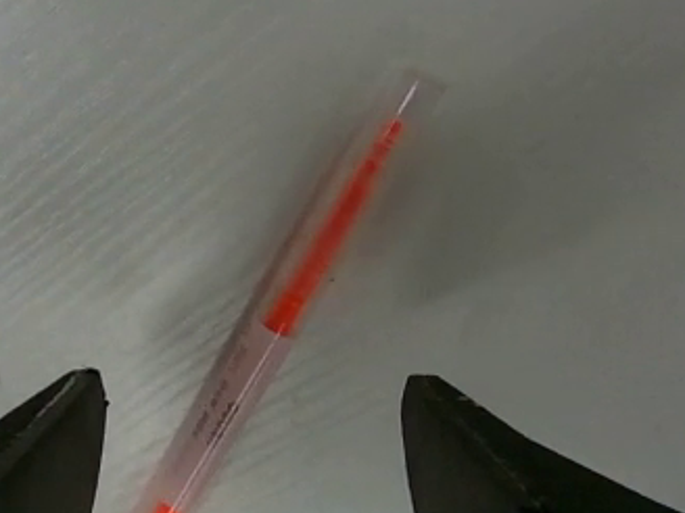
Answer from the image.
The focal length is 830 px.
lens-to-pixel (130, 251) distance - 16 cm
pixel (224, 428) vs pixel (61, 147) nearer - pixel (61, 147)
depth at pixel (134, 32) - 14 cm
pixel (663, 132) depth (from camera) - 16 cm
pixel (301, 230) observed depth - 16 cm
